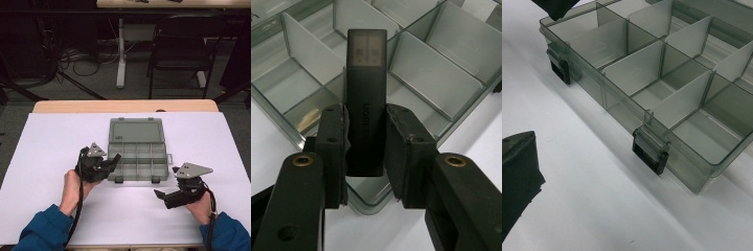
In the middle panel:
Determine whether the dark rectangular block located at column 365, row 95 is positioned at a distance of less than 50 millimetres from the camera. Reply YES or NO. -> NO
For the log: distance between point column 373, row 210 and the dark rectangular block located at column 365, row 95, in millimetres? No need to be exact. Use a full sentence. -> distance from point column 373, row 210 to the dark rectangular block located at column 365, row 95 is roughly 53 millimetres
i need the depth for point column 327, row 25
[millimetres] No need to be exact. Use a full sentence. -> The camera's distance to point column 327, row 25 comes out to 212 millimetres.
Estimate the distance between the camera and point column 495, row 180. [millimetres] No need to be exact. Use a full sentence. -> From the lens, point column 495, row 180 is about 170 millimetres away.
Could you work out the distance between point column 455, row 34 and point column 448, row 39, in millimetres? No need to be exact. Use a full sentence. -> Point column 448, row 39 lies at a distance from point column 455, row 34 of about 8 millimetres.
